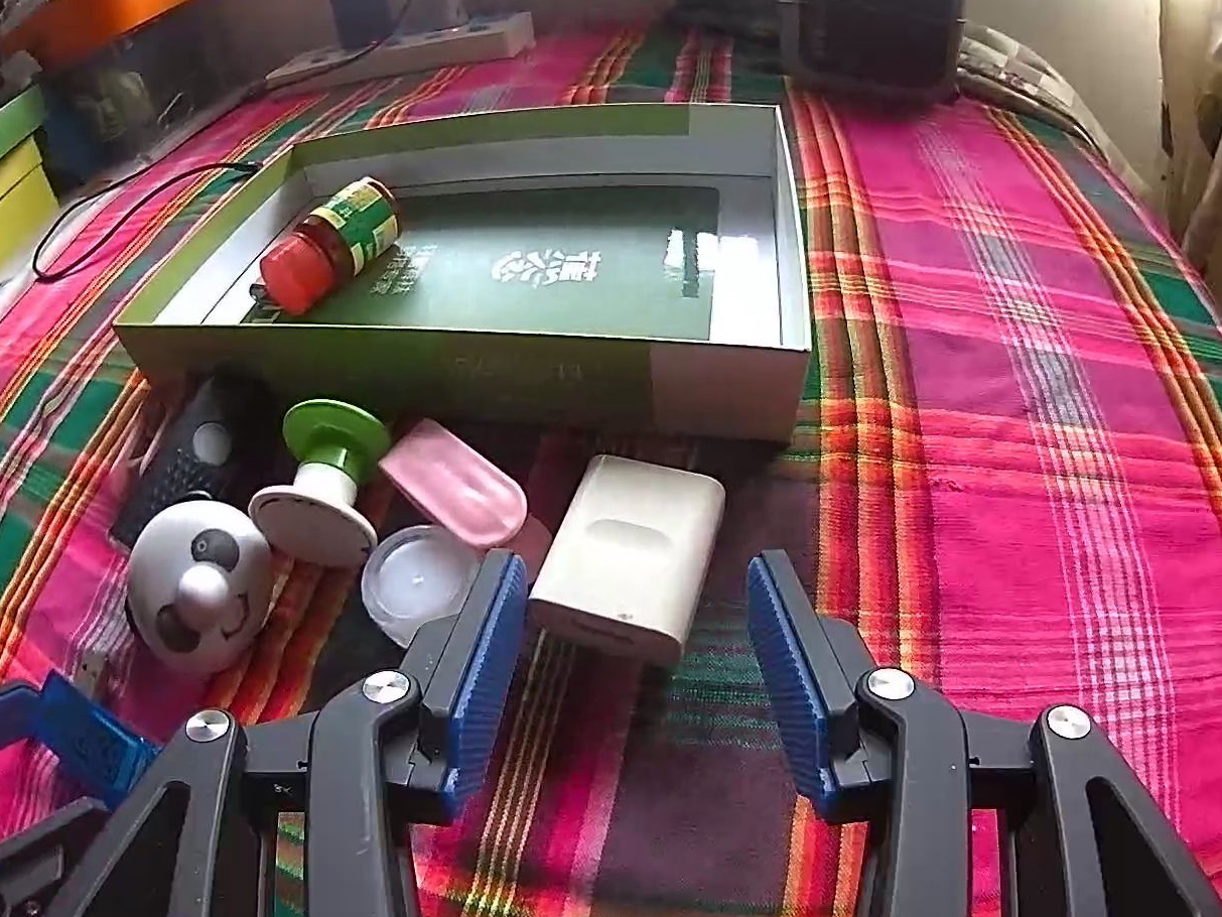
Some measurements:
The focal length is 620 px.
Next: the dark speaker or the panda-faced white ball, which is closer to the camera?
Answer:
the panda-faced white ball
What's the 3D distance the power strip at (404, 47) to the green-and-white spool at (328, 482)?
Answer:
458 mm
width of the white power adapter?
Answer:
32 mm
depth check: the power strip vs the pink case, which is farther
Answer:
the power strip
